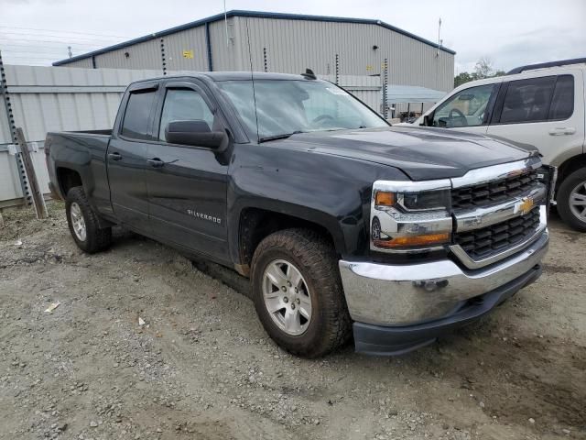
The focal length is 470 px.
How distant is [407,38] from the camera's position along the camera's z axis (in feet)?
106

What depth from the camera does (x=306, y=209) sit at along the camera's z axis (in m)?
2.74

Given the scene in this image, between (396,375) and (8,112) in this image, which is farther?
(8,112)

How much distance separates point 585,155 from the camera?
5660 mm

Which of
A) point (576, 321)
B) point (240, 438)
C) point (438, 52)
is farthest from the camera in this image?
point (438, 52)

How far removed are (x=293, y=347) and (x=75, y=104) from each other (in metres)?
7.45

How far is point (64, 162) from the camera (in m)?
5.48

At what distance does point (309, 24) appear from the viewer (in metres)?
23.9

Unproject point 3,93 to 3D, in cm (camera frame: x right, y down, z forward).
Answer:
(-469, -204, 760)

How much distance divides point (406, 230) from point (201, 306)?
2201 mm

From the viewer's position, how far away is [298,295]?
2986mm

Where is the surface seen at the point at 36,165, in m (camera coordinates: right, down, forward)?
(-4.49, -0.95, 8.22)

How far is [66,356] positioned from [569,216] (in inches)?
224

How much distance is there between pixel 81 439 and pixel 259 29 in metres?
21.4

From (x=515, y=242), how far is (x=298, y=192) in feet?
4.60

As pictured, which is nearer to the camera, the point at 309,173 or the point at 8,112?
the point at 309,173

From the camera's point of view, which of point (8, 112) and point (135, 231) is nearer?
point (135, 231)

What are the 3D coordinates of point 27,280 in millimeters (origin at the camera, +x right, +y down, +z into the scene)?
(-2705, 610, 4777)

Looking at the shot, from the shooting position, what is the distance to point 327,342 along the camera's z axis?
2.87m

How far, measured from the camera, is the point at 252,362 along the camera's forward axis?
3141 mm

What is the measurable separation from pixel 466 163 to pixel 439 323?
2.96ft

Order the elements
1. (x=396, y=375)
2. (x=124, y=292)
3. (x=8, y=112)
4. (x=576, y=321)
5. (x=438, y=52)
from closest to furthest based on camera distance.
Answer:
1. (x=396, y=375)
2. (x=576, y=321)
3. (x=124, y=292)
4. (x=8, y=112)
5. (x=438, y=52)

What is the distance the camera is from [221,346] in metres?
3.38
